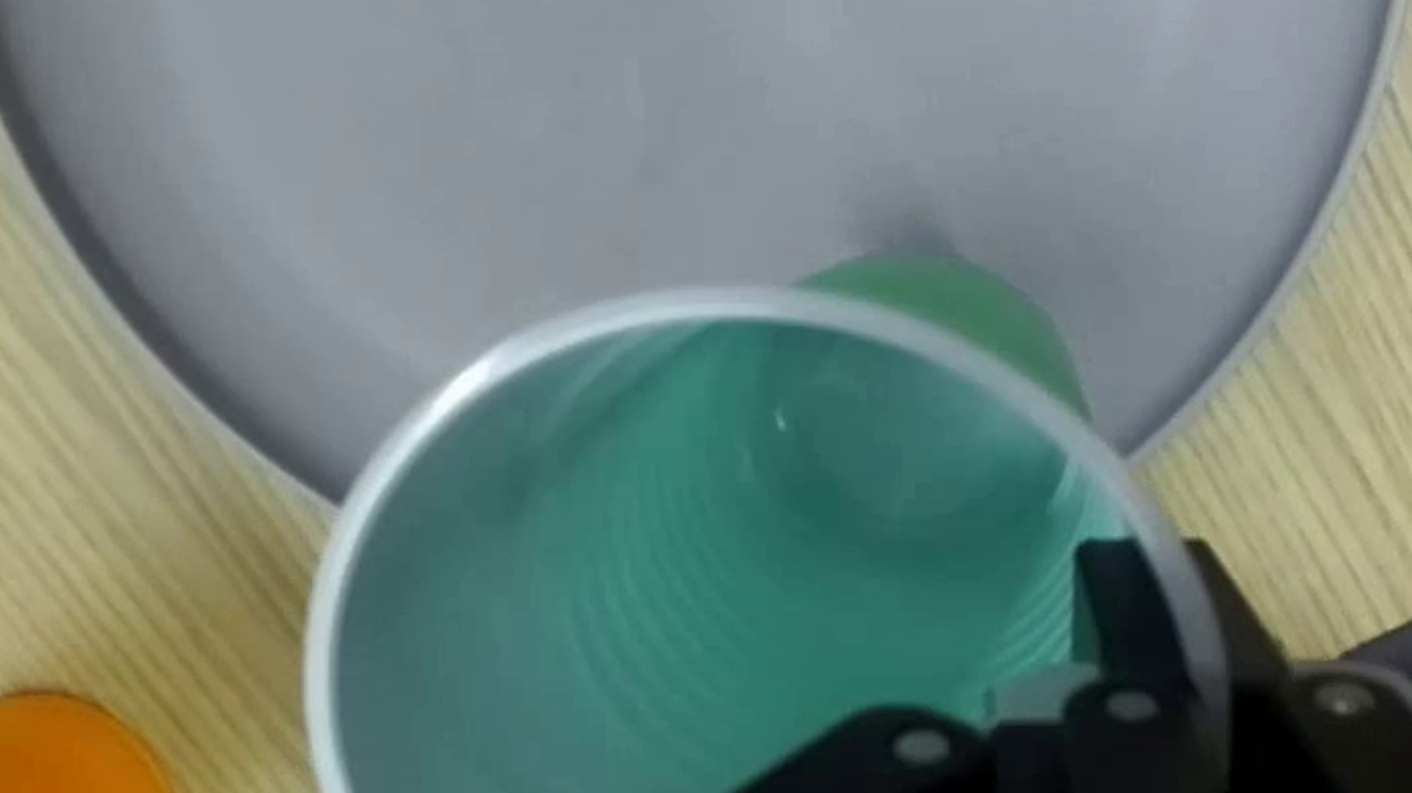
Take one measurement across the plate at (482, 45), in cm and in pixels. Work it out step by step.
True size ≈ 25.5 cm
Opposite edges: (9, 130), (1362, 130)
Apparent size = 1362 − 9 = 1353 px
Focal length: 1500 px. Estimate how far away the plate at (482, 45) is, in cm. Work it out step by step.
Distance = focal length × true size / apparent size = 1500 × 25.5 / 1353 = 28.3 cm
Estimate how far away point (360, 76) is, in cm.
28.8
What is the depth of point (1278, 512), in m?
0.297
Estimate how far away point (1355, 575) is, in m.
0.299
